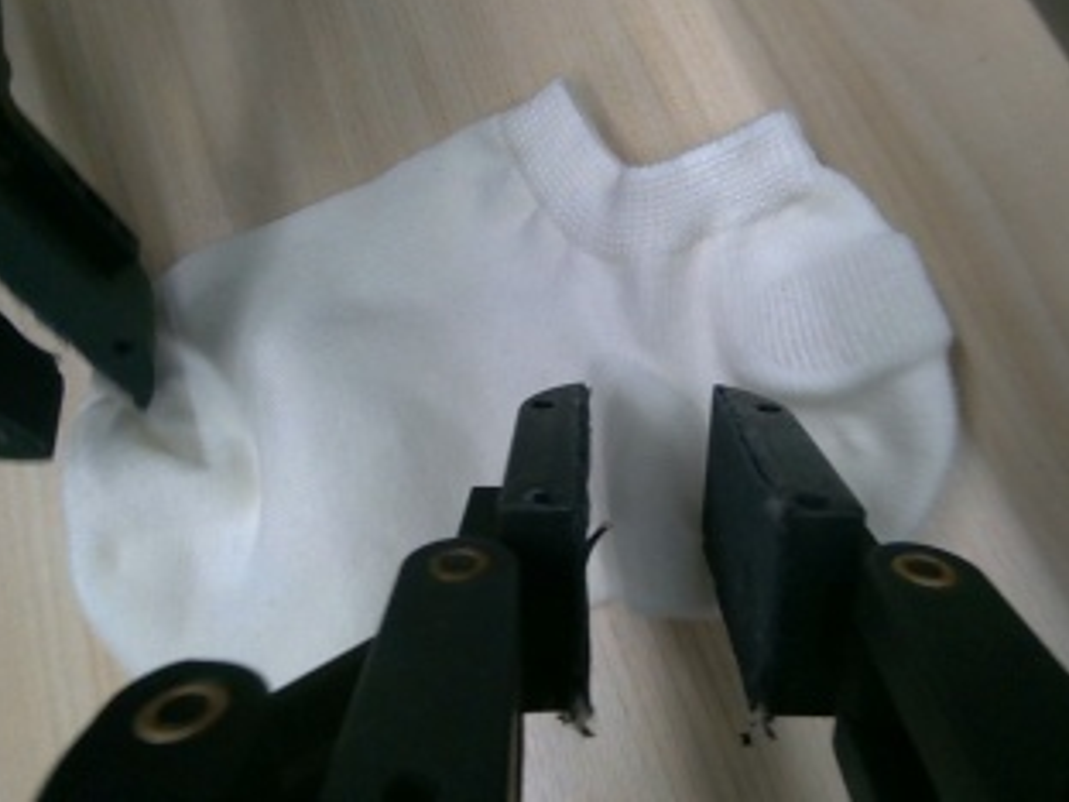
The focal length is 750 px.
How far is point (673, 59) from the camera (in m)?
0.134
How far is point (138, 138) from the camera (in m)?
0.150
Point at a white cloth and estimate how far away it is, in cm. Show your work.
Pixel: (529, 265)
Endpoints: (73, 439), (936, 302)
Span in the image = √((936 - 73)² + (439 - 302)²) = 874 px
Physical span ≈ 15.0 cm
Depth = focal length × physical span / span in the image = 750 × 15.0 / 874 = 12.9 cm
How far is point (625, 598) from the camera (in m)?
0.120
